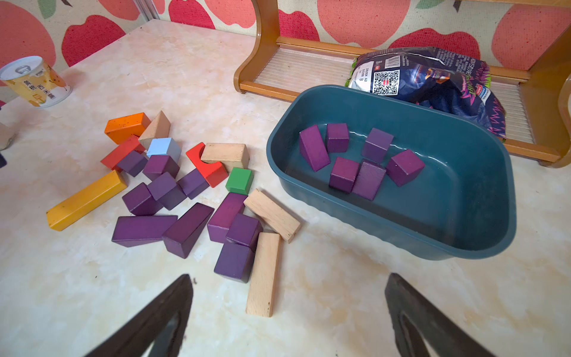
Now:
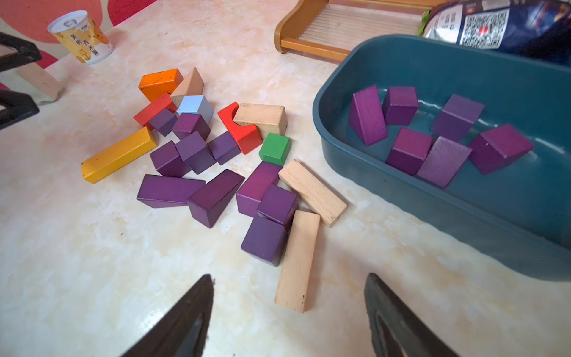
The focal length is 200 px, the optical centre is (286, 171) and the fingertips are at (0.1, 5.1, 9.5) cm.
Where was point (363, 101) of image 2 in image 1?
[307, 138]
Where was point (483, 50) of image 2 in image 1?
[388, 96]
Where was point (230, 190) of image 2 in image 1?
[201, 221]
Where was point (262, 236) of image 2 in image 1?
[232, 259]
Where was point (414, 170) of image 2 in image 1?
[349, 188]
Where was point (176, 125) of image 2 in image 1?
[147, 167]
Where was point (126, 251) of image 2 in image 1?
[102, 293]
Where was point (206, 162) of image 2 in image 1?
[177, 199]
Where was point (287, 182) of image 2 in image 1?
[251, 209]
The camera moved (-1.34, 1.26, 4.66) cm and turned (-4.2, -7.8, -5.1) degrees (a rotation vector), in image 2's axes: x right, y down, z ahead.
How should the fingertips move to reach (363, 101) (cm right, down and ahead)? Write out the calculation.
Same point in image 1: (307, 138)
Lens distortion: small
With the camera's turn undone = (307, 138) rotated by (4.2, 7.8, 5.1) degrees = (339, 125)
Shift in x = 339 - 363 = -24 px
Pixels from centre = 339 - 286 = 53 px
Depth = (focal length * move right - pixels from centre * move ahead) / shift = (200 * (-1.34) - 53 * 4.66) / (-24) = (-268 - 246.98) / (-24) = -514.98 / (-24) = 21.5 cm
Right of the camera ~ 8.2 cm
Down from the camera ~ -7.0 cm
From the fingertips = (right, down, depth) - fingertips = (8.2, -7.0, 21.5) - (0.1, 5.1, 9.5) = (8.1, -12.1, 12.0) cm
Between the fingers? no
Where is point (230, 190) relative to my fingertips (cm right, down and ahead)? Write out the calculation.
Same point in image 1: (201, 221)
Lens distortion: small
With the camera's turn undone = (201, 221) rotated by (4.2, 7.8, 5.1) degrees = (229, 198)
Shift in y = 198 - 190 = 8 px, too small to triangulate
Estimated depth ~ 22.0 cm
Right of the camera ~ -6.3 cm
Down from the camera ~ 1.9 cm
From the fingertips = (right, down, depth) - fingertips = (-6.3, 1.9, 22.0) - (0.1, 5.1, 9.5) = (-6.4, -3.2, 12.5) cm
Between the fingers? no
